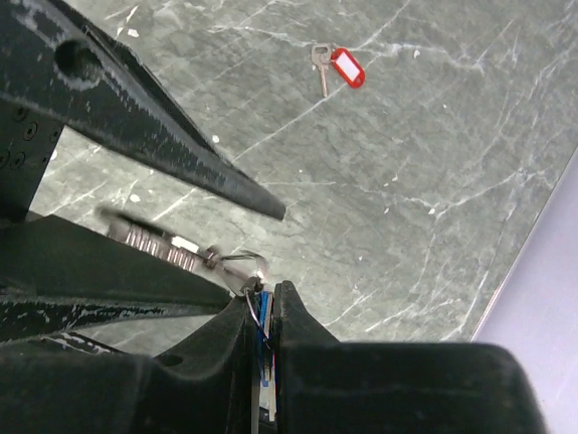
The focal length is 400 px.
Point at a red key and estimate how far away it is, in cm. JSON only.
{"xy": [345, 68], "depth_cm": 42.4}
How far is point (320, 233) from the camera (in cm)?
45.2
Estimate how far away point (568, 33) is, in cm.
57.0
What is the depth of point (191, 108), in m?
0.368
